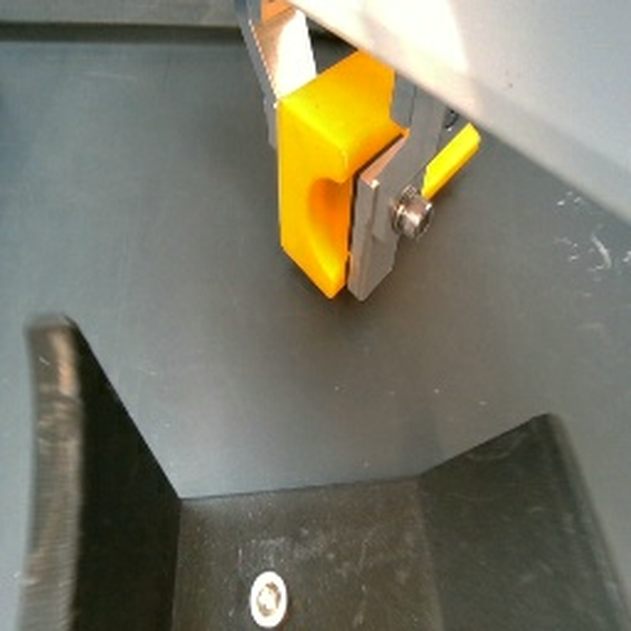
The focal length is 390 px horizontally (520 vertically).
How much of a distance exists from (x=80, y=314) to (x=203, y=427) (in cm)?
6.1

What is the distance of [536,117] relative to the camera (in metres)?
0.063

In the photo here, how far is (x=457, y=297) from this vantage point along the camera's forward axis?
0.157 meters

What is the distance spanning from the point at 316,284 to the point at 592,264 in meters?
0.125

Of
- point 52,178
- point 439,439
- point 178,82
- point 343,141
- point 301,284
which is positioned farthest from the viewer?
point 178,82

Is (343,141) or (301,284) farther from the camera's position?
(301,284)

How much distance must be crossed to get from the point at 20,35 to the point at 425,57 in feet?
0.852

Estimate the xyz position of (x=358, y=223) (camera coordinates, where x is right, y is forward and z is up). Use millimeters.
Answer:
(16, 120, 22)

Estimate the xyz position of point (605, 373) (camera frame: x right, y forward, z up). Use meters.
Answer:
(0.112, 0.144, -0.016)

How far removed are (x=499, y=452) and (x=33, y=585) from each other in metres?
0.100

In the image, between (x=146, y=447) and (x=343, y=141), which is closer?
(x=146, y=447)

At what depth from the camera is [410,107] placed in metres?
0.100

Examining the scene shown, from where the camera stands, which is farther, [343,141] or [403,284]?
[403,284]

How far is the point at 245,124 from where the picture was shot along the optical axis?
0.661 ft

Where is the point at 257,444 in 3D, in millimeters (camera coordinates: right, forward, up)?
(-17, 126, -31)

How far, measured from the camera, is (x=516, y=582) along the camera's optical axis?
9.0cm

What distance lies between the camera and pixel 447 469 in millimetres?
110

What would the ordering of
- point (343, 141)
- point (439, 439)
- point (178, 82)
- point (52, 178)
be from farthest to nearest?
point (178, 82), point (52, 178), point (439, 439), point (343, 141)

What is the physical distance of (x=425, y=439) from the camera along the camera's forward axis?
129 millimetres

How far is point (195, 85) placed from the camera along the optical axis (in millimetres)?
216

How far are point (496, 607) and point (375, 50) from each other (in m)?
0.101

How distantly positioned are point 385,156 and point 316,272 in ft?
0.137

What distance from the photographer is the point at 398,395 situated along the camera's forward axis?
5.36 inches
